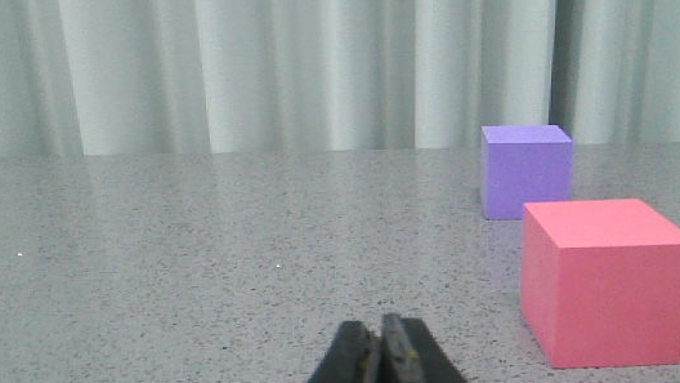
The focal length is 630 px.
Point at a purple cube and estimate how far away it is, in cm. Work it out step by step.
Position in the image: (524, 169)
Edges: (482, 172), (571, 172)
Size in the image = 571 - 482 = 89 px
Actual size ≈ 6.4 cm
Depth = focal length * actual size / size in the image = 630 * 6.4 / 89 = 45.3 cm
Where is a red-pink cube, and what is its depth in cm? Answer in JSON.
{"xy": [605, 280], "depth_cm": 27.6}
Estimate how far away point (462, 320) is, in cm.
33.4
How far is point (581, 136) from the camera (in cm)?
70.8
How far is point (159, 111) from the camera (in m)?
0.725
